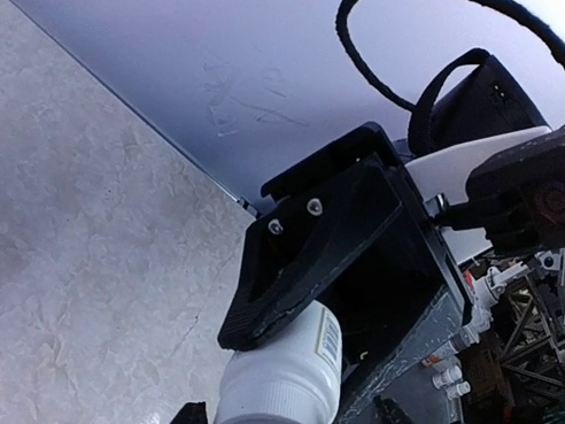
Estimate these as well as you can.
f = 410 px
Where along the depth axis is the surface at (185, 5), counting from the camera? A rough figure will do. 22 in.
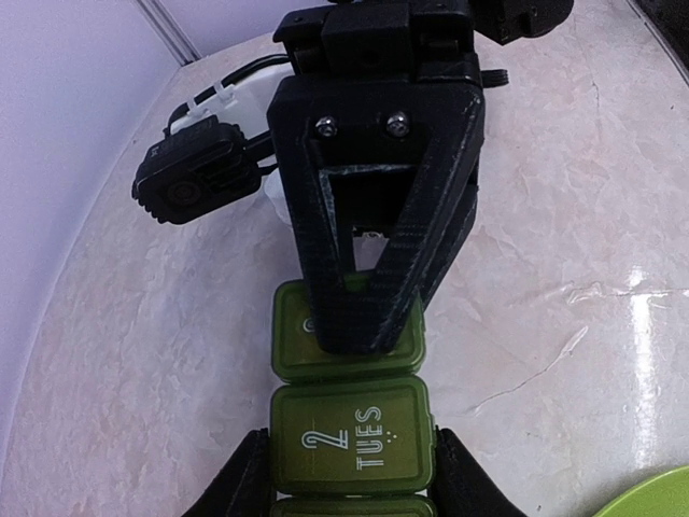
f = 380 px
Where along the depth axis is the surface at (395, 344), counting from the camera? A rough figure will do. 4 in.
